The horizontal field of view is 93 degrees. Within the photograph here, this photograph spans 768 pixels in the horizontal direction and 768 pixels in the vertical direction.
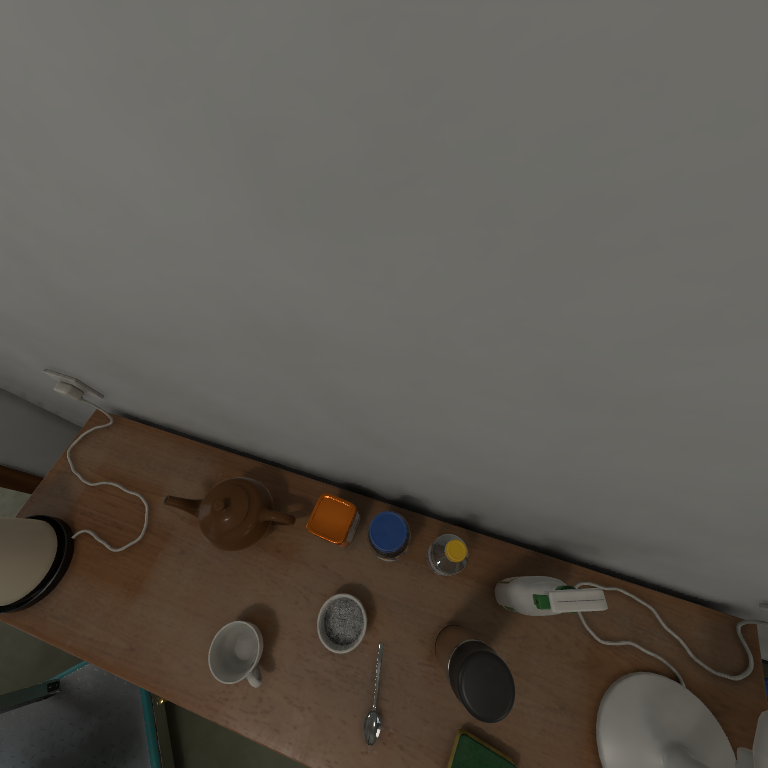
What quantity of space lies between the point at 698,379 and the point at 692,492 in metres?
0.189

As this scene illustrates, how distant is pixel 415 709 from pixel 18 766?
4.548 feet

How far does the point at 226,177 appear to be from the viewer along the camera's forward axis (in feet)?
0.618

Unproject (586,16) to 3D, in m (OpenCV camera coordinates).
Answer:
(0.057, -0.104, 0.102)

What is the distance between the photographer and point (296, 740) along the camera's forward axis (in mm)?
609

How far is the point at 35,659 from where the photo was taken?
4.377 ft

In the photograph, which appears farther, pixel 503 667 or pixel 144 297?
pixel 503 667

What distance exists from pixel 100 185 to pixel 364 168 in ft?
0.593

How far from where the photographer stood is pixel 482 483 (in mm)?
503

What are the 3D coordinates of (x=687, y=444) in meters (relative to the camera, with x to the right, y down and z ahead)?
(0.224, 0.045, 0.267)

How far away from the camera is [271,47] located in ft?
0.433

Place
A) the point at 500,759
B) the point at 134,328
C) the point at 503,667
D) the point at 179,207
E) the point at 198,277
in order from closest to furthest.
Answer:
the point at 179,207 → the point at 198,277 → the point at 134,328 → the point at 503,667 → the point at 500,759

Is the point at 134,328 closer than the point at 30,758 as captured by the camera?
Yes

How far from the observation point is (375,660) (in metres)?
0.657

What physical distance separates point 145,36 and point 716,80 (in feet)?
0.656

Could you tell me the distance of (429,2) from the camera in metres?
0.109

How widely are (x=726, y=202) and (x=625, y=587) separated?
0.811 metres

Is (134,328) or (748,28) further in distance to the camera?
(134,328)

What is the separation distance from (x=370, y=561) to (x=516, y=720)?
35.0cm

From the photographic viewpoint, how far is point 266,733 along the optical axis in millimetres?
615

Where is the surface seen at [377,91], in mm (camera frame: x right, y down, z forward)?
(-2, -108, 133)

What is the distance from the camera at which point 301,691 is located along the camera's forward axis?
64.0 cm

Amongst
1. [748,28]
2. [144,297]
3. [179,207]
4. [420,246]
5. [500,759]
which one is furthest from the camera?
[500,759]
